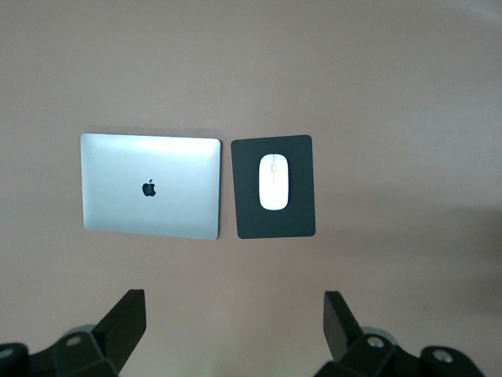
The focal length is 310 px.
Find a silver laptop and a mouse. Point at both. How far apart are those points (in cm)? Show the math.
Silver laptop: pixel (149, 184), depth ≈ 64.4 cm
Mouse: pixel (274, 173), depth ≈ 60.8 cm
Difference in the image plane ≈ 26.4 cm
Depth difference = 64.4 - 60.8 = 3.6 cm
Straight-line distance = sqrt(difference in the image plane^2 + depth difference^2) = sqrt(26.4^2 + 3.6^2) = 26.6 cm
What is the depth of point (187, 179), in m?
0.63
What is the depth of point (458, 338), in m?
0.64
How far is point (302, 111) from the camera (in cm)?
60.6
